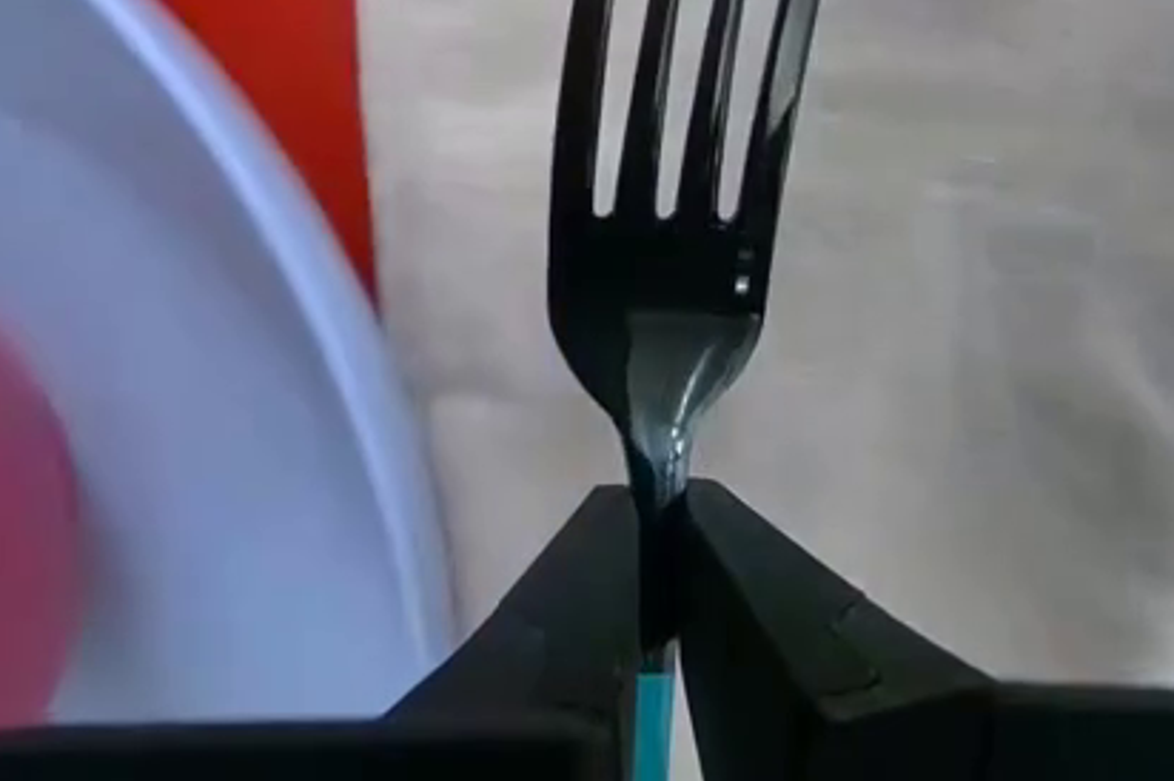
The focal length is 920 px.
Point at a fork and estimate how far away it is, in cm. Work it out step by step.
Position in the image: (662, 277)
Edges: (551, 324), (745, 359)
Span in pixels = √((745 - 551)² + (359 - 324)²) = 197 px
Real span ≈ 2.2 cm
Distance = focal length × real span / span in pixels = 920 × 2.2 / 197 = 10.3 cm
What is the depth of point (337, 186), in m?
0.153
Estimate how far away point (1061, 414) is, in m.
0.106
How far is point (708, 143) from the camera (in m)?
0.100
